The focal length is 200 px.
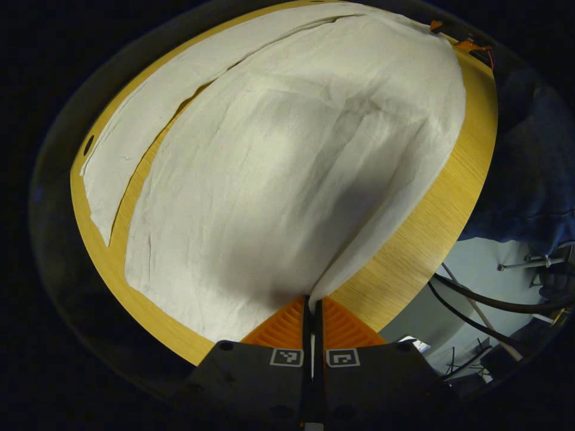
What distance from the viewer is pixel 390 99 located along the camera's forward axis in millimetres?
118

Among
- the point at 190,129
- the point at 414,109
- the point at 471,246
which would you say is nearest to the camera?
the point at 414,109

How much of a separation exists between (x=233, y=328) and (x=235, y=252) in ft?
0.280

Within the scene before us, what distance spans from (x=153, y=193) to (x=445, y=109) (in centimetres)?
29.3

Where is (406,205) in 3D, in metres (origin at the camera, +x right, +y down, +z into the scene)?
(0.084, -0.009, 0.117)

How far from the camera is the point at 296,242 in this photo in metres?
0.131

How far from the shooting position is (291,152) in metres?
0.130

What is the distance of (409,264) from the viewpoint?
0.384ft

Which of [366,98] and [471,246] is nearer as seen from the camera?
[366,98]

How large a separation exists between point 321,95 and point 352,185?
9.1 cm

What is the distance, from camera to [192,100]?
0.147 m

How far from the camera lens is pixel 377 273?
12.2cm

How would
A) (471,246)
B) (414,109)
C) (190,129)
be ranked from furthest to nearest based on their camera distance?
(471,246)
(190,129)
(414,109)

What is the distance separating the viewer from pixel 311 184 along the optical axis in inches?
5.06

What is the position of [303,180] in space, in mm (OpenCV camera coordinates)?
(11, -27, 129)

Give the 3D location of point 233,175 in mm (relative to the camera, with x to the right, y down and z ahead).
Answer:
(-41, -34, 137)

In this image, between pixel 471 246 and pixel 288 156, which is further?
pixel 471 246

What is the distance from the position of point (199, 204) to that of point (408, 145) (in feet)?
0.563

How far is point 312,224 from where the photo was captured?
0.129 meters

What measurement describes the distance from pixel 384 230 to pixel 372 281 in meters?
0.044

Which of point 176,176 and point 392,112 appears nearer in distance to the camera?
point 392,112

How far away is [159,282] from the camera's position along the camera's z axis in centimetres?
15.3

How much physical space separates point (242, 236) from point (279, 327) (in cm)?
7.6
